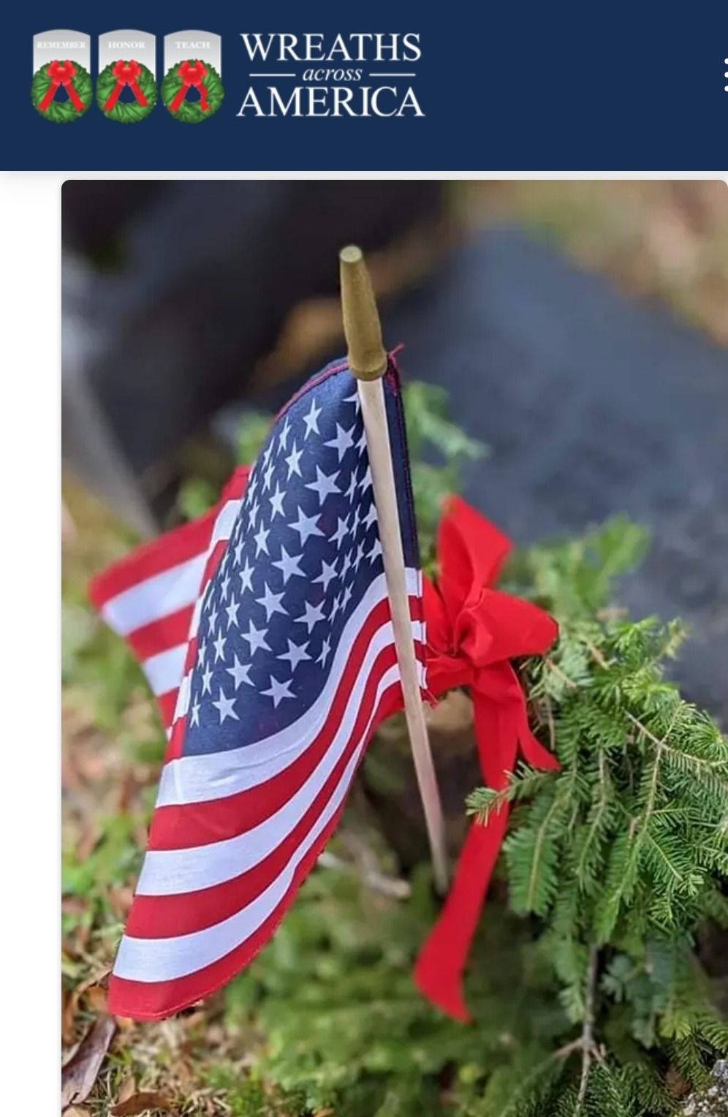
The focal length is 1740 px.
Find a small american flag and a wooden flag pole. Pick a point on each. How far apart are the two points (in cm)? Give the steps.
Small american flag: at (257, 689), depth ≈ 69.2 cm
Wooden flag pole: at (389, 526), depth ≈ 69.2 cm
Offset across the image ≈ 8.3 cm
Depth offset = 69.2 − 69.2 = 0.0 cm
Total distance = √(offset across the image² + depth offset²) = √(8.3² + 0.0²) = 8.3 cm
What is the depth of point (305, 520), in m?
0.680
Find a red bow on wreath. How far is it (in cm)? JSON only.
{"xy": [499, 716], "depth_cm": 76.7}
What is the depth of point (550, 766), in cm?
75.6
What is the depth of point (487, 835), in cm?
78.2
